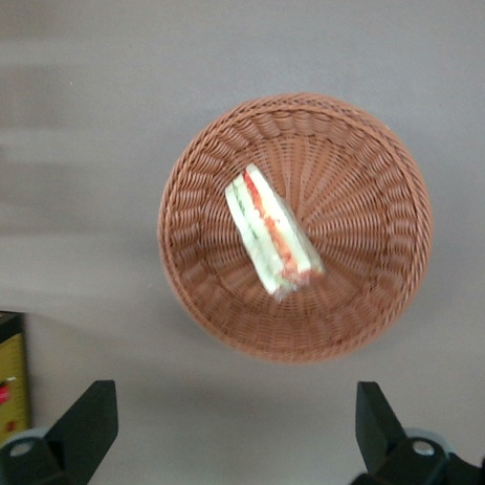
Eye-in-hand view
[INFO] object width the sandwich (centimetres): 5.7
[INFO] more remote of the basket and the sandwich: basket
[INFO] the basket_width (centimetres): 29.2
